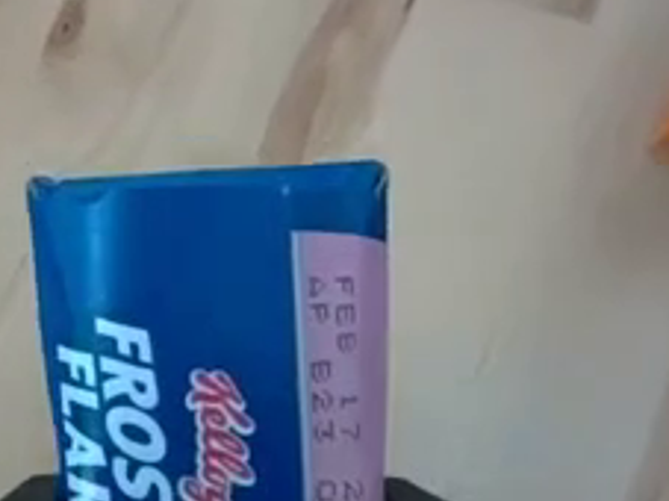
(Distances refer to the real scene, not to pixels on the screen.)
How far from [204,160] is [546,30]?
93 millimetres

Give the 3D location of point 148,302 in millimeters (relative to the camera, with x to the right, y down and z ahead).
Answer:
(-18, 5, 90)

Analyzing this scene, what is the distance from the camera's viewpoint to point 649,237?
0.25m

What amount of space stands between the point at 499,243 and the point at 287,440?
0.17 m

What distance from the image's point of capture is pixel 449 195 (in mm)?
251

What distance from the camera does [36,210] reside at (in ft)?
0.30

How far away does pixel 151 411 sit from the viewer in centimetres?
8.9

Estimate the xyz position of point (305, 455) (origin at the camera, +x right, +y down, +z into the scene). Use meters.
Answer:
(-0.003, 0.020, 0.091)

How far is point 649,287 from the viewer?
24.9cm

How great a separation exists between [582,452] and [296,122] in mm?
106

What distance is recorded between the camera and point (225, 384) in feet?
0.30

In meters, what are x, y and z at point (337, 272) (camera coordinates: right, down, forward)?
(0.000, 0.002, 0.094)

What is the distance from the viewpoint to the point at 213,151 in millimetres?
249

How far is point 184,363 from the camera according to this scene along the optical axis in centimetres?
9.0

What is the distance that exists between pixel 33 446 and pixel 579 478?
5.11 inches

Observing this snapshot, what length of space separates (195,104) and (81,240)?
0.17m

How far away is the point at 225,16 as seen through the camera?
26.0 cm
